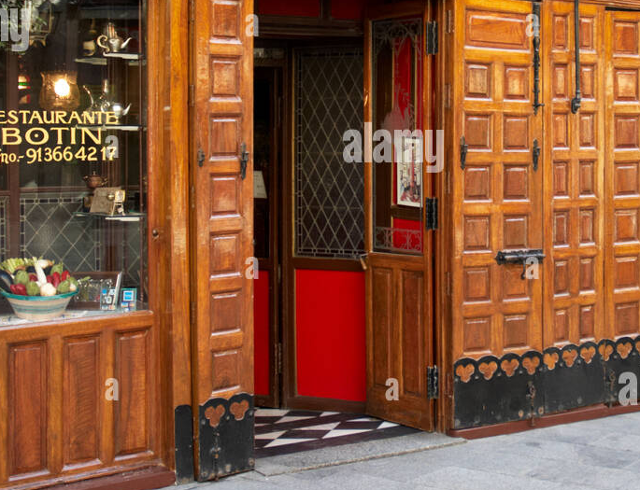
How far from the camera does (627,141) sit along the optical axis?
8606 mm

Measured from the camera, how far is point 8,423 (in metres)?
6.38

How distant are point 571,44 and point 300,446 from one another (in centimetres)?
362

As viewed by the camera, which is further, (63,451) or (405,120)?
(405,120)

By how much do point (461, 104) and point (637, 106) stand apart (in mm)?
1777

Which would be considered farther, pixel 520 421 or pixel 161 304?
pixel 520 421

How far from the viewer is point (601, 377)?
8.55 m

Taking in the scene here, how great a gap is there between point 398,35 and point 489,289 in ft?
6.67

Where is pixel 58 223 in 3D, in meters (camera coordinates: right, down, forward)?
(-1.56, -0.13, 6.70)

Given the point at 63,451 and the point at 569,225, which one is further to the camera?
the point at 569,225

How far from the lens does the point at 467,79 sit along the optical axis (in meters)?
7.77

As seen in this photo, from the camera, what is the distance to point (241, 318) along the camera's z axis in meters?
6.99

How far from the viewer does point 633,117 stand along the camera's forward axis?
28.2 feet

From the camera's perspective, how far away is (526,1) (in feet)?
26.3

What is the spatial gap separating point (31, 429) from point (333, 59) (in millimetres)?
3833

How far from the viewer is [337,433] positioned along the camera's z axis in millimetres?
8188

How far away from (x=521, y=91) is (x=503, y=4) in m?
0.66

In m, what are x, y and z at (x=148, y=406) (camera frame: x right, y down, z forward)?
(-1.04, 0.98, 6.83)

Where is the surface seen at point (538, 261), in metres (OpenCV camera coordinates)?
(1.64, 0.13, 8.15)

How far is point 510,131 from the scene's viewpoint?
799 cm

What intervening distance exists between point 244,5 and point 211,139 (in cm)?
87
